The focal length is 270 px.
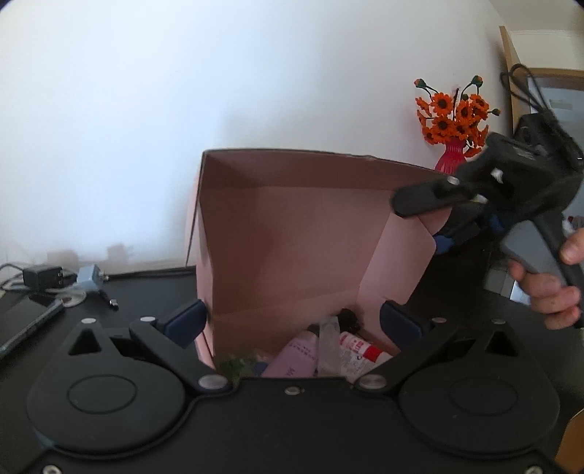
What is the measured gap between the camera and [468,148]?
667 mm

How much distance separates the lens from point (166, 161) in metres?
0.429

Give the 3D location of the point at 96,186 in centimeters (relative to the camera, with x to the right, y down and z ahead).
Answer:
(-33.5, -9.0, 37.3)

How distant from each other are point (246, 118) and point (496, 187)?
1.501ft

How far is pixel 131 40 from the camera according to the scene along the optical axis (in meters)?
0.331

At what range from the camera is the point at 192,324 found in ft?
0.382

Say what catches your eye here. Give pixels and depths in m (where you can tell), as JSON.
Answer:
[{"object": "pink box", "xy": [299, 233]}, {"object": "black desk", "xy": [146, 288], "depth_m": 0.366}]

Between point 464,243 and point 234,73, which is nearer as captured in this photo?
point 464,243

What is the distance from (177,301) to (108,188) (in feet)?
0.780

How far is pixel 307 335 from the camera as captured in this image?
0.211m

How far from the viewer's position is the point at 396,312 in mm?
117

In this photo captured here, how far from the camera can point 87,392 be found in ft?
0.142

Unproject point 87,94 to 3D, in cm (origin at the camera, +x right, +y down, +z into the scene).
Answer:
(-35.4, -25.0, 32.0)

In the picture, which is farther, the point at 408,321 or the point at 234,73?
the point at 234,73

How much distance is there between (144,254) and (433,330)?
47.8 cm

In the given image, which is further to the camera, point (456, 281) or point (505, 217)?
point (456, 281)

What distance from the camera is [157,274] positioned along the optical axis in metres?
0.415

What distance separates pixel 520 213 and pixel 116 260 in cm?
54.9
